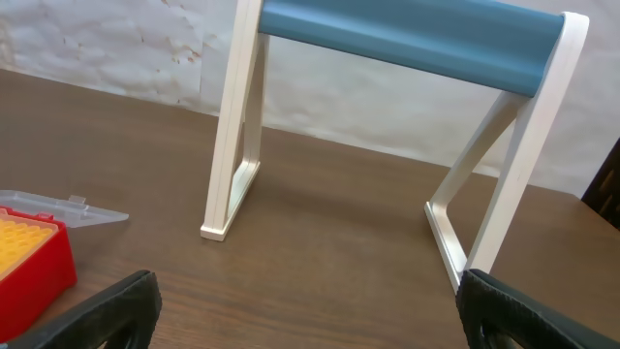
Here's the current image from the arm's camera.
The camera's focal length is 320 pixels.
<question>To center the gripper on the stand at (407, 39), go left or right?</question>
<answer>right</answer>
<question>What forward advance puts the fingertips level with the tip box at (28, 257)? Report lengths in mm. Number only.</question>
<answer>82</answer>
<question>How far is the tip box at (28, 257) displaced sideways from the gripper fingers? Report lengths in mm. Number only. Use signs: + is right.</question>
<answer>-188</answer>
<question>Does the TCP fall short of the stand at (407, 39) after 94 mm along its heading? Yes or no?</question>
<answer>yes</answer>
<question>Homework: in the wrist camera image, how far above or below the gripper axis is the stand at (407, 39)? Report lengths in mm. Number only. Use signs: + is up.</question>
<answer>48</answer>
